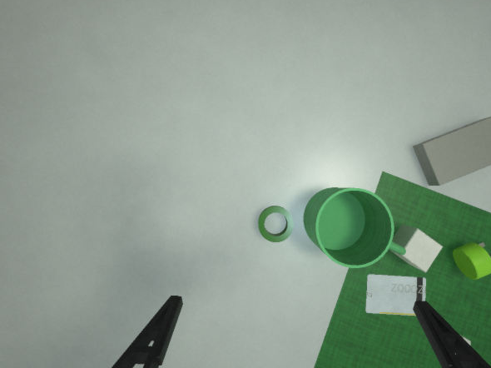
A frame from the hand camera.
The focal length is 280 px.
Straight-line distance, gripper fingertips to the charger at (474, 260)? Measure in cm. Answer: 36.1
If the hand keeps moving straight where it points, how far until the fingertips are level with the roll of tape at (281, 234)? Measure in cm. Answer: 21.8
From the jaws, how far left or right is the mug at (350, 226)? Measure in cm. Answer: right: 9.9
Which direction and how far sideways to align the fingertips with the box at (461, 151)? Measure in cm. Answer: right: 25.1
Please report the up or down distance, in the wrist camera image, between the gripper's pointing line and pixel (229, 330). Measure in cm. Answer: down: 25.8
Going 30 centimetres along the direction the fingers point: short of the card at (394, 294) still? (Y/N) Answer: N.
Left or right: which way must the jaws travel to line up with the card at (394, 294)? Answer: right
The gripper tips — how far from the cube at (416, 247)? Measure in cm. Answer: 30.1
